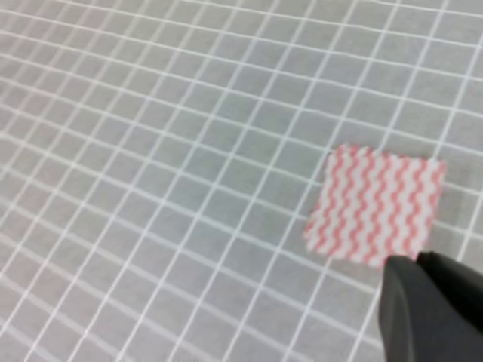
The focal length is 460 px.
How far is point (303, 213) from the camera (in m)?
0.433
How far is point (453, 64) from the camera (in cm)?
44.7
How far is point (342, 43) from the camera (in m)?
0.503
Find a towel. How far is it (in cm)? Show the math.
Position in the image: (375, 206)
Opposite edges: (320, 195), (433, 219)
Size in the image = sqrt((433 - 320)^2 + (219 - 195)^2) = 116 px
Real size: about 9.9 cm
Distance from the camera = focal length * real size / size in the image = 460 * 9.9 / 116 = 39.3 cm
